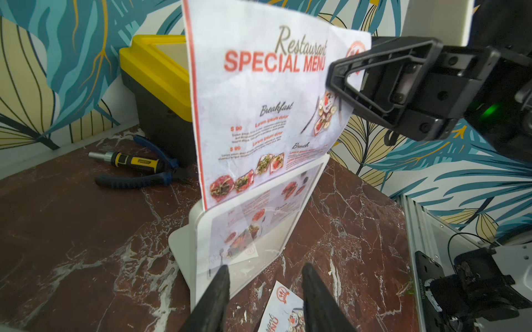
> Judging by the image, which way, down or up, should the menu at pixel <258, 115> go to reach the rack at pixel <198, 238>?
down
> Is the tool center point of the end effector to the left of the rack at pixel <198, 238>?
no
